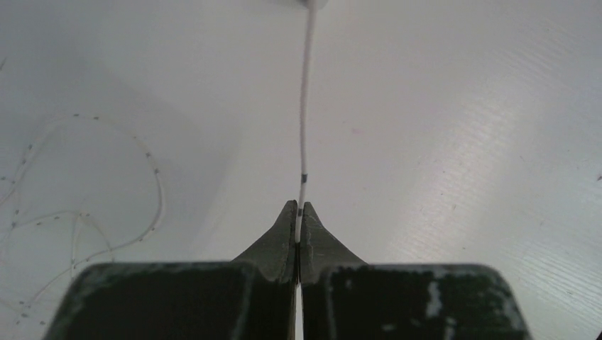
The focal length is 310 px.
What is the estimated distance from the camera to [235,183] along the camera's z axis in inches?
9.52

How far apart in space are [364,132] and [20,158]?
274 millimetres

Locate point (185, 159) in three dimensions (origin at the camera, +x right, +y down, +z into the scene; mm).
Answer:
(-92, -10, 240)

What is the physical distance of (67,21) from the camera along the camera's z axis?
0.231 metres

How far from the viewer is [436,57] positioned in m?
0.231

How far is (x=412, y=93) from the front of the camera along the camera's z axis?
234mm

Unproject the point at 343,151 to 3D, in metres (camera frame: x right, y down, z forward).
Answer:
(0.032, -0.015, 0.238)

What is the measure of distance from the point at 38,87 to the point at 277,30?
0.628ft

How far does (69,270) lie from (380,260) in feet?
0.843

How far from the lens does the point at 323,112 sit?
23.6 centimetres

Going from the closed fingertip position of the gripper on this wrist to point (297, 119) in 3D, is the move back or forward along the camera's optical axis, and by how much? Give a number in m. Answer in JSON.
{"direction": "forward", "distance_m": 0.087}

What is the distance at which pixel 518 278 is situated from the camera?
24.7 cm

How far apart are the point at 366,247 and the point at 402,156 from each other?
0.078 metres

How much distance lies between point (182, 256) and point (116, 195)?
0.072 meters

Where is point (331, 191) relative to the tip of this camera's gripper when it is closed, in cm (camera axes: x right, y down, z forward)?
(2.5, -0.2, 9.2)

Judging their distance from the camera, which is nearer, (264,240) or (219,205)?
(264,240)

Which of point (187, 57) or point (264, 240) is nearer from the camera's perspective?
point (264, 240)

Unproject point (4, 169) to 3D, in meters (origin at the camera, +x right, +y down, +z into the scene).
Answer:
(-0.239, -0.001, 0.242)

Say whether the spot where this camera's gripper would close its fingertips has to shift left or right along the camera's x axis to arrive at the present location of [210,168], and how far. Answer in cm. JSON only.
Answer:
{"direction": "left", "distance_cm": 7.1}

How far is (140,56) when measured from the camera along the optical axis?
0.764 ft

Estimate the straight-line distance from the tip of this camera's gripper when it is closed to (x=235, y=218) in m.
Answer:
0.111

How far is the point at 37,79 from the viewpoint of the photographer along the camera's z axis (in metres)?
0.235

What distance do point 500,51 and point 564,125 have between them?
7.7 centimetres

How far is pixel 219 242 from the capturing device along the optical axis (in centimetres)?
24.7
